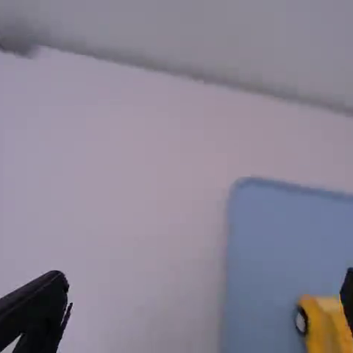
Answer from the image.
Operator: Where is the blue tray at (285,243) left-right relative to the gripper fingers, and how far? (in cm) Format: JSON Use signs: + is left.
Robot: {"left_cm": -9.6}
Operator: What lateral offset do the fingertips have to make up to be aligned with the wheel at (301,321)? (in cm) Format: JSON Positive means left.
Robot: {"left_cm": -9.9}
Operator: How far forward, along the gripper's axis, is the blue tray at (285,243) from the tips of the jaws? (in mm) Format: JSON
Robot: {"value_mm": 213}
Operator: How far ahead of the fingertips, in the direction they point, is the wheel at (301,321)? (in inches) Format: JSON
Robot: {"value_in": 5.2}
